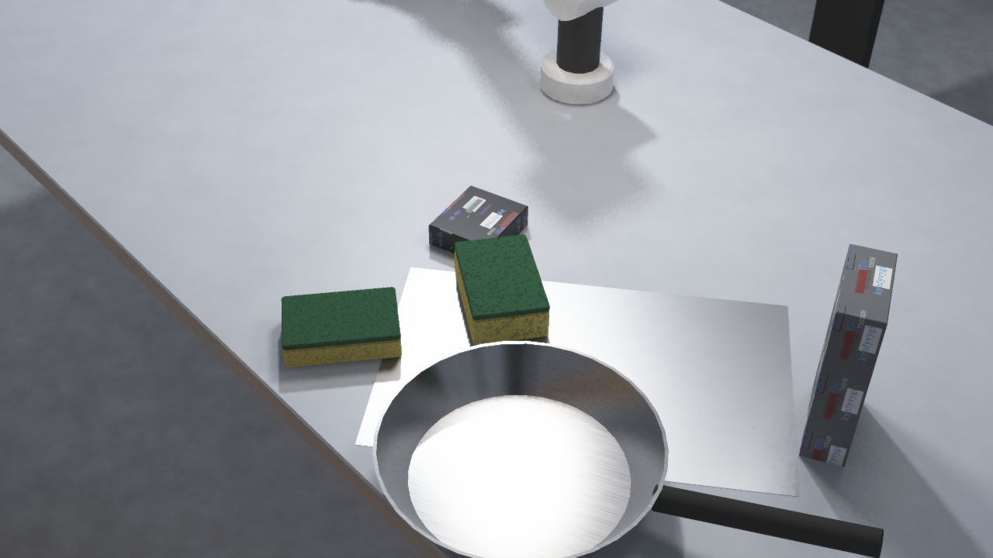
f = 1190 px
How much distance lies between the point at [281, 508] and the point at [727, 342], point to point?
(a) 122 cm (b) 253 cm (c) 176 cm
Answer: (a)
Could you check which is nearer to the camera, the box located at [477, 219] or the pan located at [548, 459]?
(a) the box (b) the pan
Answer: (b)
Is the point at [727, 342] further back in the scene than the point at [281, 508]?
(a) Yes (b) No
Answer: (b)
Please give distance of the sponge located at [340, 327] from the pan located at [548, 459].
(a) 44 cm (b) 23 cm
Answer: (b)
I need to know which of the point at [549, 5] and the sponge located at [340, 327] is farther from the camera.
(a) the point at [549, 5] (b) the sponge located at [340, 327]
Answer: (a)
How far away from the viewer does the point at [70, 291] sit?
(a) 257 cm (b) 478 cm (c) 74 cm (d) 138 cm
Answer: (a)
